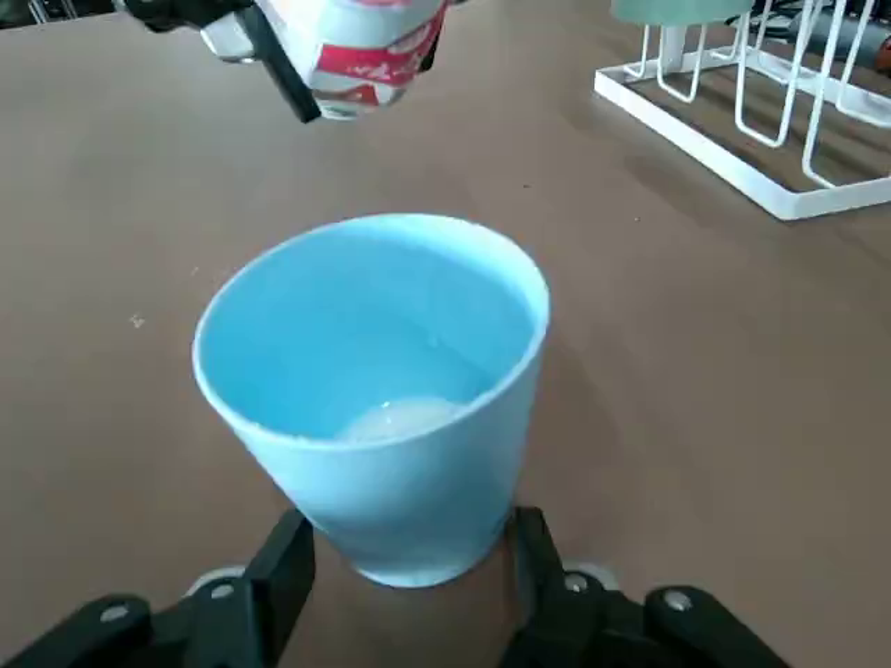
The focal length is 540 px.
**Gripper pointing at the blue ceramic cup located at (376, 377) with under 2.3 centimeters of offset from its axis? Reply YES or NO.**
NO.

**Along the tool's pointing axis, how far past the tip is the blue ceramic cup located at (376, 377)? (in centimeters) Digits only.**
1.5

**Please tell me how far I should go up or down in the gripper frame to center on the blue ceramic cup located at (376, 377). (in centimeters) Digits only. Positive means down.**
-4.0

